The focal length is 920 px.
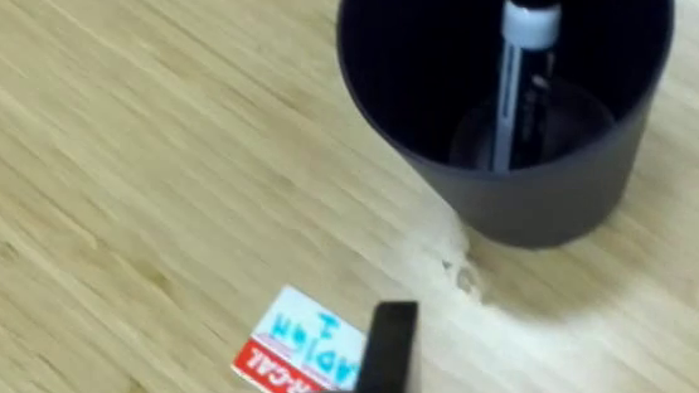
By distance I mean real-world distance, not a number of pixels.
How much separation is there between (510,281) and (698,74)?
0.105 metres

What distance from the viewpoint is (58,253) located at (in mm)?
388

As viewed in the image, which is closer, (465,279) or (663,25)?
(663,25)

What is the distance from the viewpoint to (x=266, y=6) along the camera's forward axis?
15.45 inches

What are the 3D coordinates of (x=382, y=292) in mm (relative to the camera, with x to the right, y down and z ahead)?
(13, 36, 347)

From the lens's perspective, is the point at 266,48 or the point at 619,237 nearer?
the point at 619,237

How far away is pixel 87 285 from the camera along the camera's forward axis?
0.381 metres

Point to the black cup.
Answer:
(552, 205)

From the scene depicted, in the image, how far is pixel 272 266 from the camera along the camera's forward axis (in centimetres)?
36.2

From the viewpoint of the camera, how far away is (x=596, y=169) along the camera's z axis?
24.8 centimetres

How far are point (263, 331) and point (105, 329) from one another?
6.3 cm

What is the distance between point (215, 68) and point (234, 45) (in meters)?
0.012

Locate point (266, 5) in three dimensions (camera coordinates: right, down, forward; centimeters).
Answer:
(-3.3, -7.8, 39.3)

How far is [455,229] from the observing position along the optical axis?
0.345 m

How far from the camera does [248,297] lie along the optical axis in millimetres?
361

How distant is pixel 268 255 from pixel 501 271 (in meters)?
0.090

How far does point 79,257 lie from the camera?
0.385 m

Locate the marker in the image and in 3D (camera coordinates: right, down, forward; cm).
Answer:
(529, 27), at (5.1, -4.8, 26.0)

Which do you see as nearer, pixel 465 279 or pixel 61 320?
pixel 465 279
